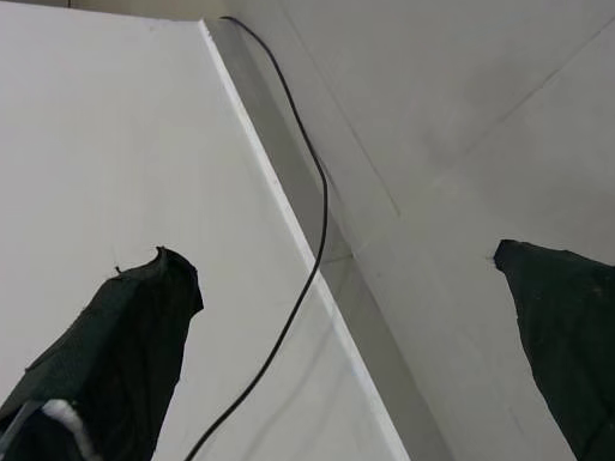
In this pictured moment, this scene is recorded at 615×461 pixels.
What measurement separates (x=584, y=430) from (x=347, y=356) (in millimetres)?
621

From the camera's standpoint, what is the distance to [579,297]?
0.253ft

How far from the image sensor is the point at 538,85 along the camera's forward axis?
0.55 meters

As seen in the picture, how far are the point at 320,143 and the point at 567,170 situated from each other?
43.9 cm

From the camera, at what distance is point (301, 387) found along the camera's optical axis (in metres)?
0.62

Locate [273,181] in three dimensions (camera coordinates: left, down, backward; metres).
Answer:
(0.051, -0.076, -0.773)

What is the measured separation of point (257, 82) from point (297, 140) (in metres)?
0.13

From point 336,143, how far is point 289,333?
34.9 cm

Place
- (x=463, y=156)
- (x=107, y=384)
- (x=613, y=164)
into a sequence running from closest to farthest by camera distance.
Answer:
1. (x=107, y=384)
2. (x=613, y=164)
3. (x=463, y=156)

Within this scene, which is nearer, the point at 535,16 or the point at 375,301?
the point at 535,16

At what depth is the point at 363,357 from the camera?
697mm

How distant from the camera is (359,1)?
76.3cm

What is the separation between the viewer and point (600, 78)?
19.60 inches

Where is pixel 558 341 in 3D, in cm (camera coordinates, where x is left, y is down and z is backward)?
(-4.2, 1.9, -8.3)

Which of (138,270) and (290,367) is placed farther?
(290,367)

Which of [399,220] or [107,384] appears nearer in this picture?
[107,384]

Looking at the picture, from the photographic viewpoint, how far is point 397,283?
2.540 feet

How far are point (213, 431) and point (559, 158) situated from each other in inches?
18.70

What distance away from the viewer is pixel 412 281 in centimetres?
74.5

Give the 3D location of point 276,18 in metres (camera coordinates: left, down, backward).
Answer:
(0.058, -0.401, -0.936)

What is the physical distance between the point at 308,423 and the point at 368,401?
0.344 ft

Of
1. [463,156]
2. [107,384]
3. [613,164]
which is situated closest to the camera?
[107,384]

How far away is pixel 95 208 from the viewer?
60.1cm
